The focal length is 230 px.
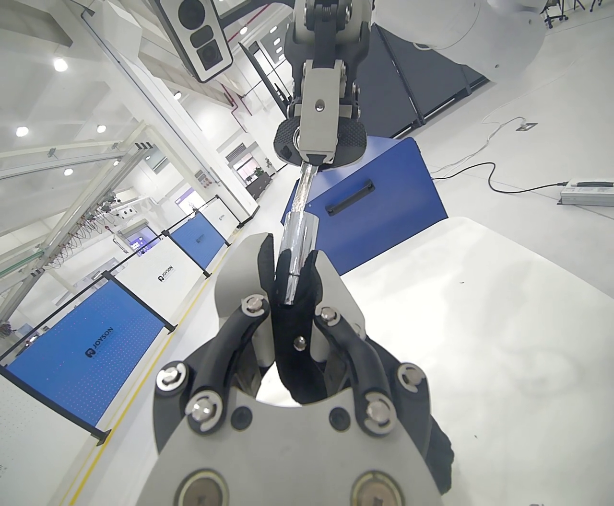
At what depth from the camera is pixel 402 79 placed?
129.54 inches

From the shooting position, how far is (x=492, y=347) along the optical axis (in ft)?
0.972

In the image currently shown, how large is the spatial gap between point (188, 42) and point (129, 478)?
2.339m

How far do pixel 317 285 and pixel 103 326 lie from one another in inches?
135.23

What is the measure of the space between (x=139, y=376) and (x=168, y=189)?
489.1cm

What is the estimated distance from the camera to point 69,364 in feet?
6.944

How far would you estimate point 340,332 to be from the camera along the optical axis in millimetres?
84

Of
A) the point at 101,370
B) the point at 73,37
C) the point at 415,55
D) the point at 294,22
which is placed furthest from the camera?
the point at 73,37

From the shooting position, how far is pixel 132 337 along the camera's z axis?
2.825 m

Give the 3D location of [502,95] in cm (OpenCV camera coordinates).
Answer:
(255.7, -198.7, 256.9)

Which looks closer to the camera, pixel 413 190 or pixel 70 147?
pixel 413 190

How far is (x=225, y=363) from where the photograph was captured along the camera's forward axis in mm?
70

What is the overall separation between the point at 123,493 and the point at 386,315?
212.5cm

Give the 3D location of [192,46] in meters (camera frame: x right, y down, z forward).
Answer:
(-0.071, -0.147, 0.150)

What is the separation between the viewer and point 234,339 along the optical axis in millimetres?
77

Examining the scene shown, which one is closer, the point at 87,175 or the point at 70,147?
the point at 70,147

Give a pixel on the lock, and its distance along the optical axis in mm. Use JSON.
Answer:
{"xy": [298, 234], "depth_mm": 124}

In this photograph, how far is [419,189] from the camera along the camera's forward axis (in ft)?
1.967

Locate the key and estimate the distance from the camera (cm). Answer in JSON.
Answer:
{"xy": [303, 190], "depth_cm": 13.8}
